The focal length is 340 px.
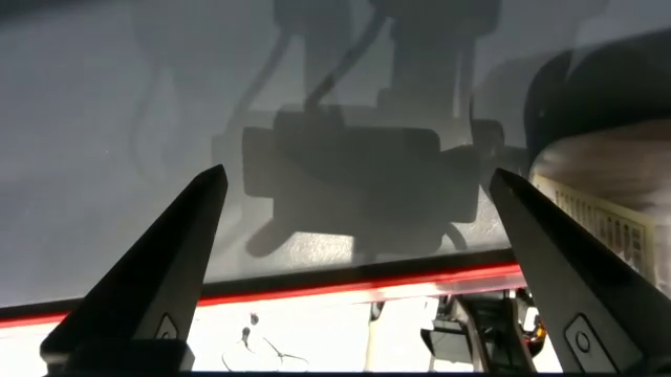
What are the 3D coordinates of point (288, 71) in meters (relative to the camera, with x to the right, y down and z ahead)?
(-0.021, -0.055, 0.155)

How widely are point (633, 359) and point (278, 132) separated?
0.14 m

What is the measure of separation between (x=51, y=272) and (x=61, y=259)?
12 mm

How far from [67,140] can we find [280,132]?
0.370 feet

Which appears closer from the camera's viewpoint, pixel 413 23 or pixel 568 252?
pixel 568 252

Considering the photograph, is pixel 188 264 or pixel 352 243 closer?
pixel 188 264

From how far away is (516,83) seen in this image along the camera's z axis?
14.4 cm

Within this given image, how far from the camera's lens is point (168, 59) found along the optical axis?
0.16 m

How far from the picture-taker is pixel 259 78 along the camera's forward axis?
158 mm

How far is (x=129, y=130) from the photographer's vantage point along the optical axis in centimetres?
17.1

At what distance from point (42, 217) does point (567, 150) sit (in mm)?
260

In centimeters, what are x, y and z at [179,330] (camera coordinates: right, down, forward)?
(-4.1, 3.6, 9.1)

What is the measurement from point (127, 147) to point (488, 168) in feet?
0.57

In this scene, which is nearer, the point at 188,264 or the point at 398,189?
the point at 188,264

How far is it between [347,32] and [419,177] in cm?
7.1

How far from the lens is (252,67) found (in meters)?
0.16

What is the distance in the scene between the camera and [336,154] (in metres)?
0.16

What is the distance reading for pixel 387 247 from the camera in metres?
0.17

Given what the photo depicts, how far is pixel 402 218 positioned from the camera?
0.538 feet

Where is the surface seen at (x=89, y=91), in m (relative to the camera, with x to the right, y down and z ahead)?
(-0.122, -0.051, 0.169)

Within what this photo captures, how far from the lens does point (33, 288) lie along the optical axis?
198 mm
